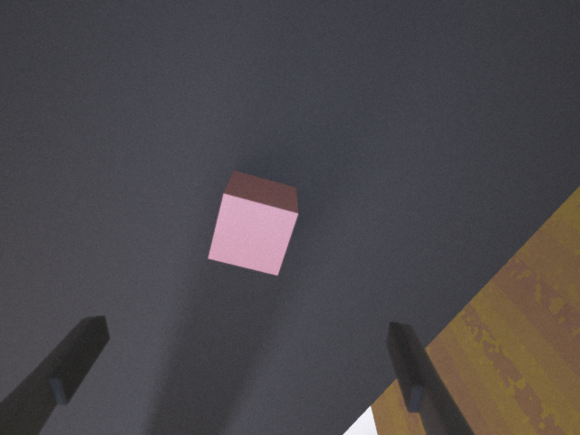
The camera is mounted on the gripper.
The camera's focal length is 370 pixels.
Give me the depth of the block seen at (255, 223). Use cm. 19.7
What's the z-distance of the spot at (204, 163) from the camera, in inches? 8.8
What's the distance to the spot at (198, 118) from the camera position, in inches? 8.4
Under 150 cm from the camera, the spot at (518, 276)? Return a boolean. True
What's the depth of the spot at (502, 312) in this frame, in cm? 65.5
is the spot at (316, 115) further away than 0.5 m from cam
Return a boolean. False
